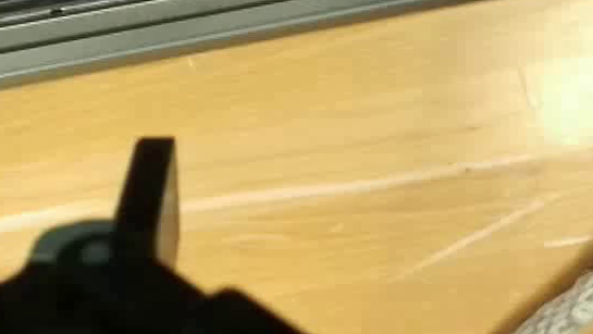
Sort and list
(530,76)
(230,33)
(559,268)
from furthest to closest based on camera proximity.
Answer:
(559,268) > (530,76) > (230,33)

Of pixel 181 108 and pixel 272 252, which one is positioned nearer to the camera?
pixel 181 108

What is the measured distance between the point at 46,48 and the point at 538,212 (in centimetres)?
22.4

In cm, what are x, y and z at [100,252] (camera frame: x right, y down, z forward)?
(-2.8, 1.2, 11.3)

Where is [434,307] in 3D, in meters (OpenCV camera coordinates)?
(0.064, 0.065, 0.373)

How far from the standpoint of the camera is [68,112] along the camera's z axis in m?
0.308

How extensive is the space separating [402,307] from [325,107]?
106mm

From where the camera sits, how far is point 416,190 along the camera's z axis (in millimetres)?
348

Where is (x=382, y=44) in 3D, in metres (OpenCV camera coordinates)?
(0.034, -0.049, 0.317)

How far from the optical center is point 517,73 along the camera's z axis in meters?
0.332

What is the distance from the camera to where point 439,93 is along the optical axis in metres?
0.330

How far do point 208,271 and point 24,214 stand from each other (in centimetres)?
8.1

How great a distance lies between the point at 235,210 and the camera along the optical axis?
0.338m

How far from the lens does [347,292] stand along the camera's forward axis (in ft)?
1.190

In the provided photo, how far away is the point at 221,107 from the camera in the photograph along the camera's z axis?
0.317m

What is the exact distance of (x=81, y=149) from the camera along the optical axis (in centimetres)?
31.5

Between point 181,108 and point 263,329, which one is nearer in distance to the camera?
point 263,329

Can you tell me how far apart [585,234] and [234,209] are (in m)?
0.163

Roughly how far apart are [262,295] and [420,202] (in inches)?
3.19

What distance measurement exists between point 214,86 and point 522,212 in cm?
15.1

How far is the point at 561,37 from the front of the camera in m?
0.329

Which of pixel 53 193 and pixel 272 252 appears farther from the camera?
pixel 272 252

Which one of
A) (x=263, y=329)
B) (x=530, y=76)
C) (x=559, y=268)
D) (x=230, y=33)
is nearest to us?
(x=263, y=329)
